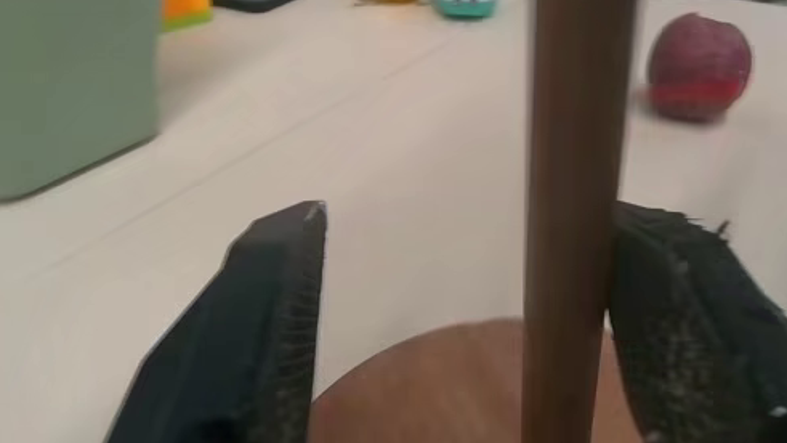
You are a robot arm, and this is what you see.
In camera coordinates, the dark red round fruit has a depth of 12.8in.
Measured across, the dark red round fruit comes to 2.0in.
